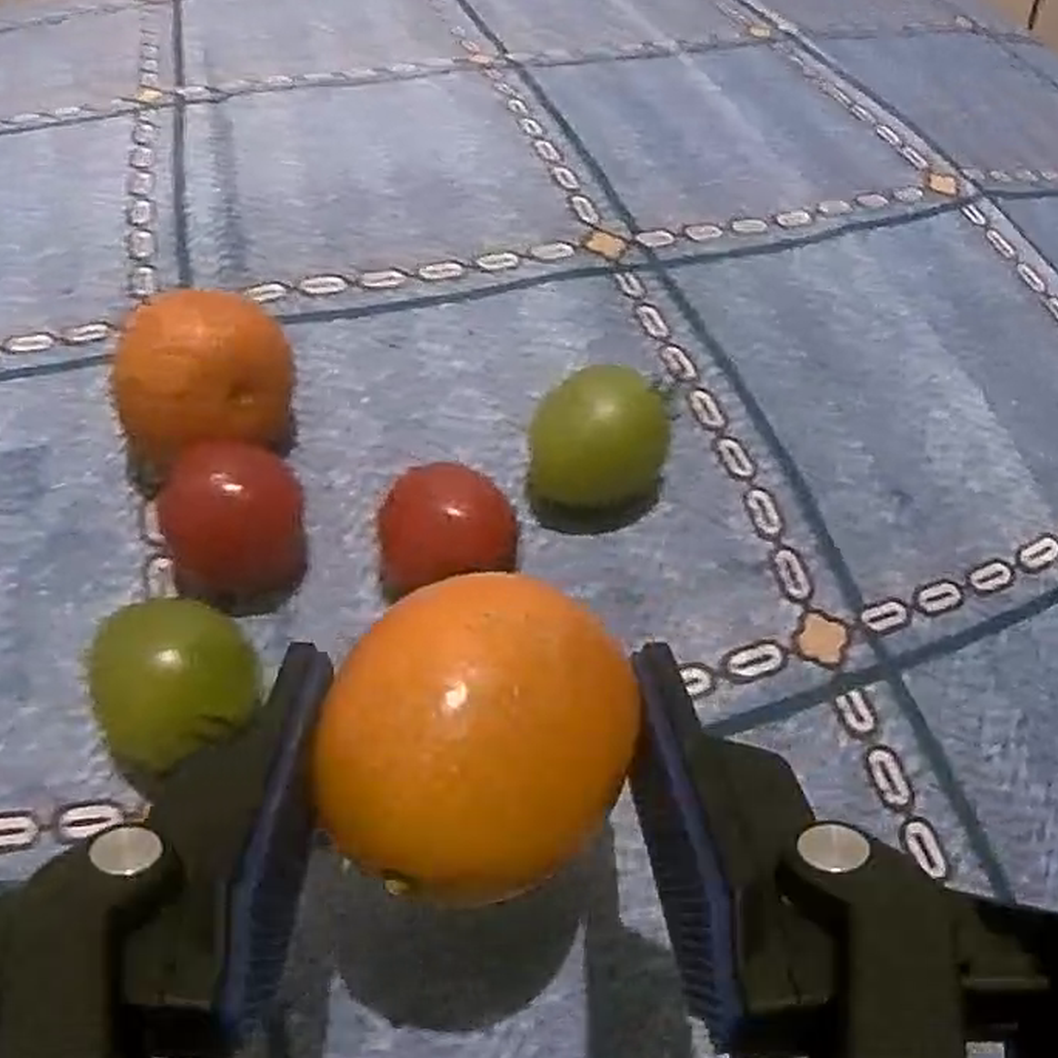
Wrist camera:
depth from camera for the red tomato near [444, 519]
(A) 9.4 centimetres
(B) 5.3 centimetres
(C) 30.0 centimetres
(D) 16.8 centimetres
(D) 16.8 centimetres
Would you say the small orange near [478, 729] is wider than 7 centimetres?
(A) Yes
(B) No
(B) No
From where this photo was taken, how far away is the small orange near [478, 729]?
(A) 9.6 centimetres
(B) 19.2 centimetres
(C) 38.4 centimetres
(A) 9.6 centimetres
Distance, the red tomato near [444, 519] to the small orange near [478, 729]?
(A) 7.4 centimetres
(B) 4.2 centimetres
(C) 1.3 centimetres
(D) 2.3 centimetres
(A) 7.4 centimetres
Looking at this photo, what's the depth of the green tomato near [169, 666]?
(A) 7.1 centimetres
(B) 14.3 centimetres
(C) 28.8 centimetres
(B) 14.3 centimetres
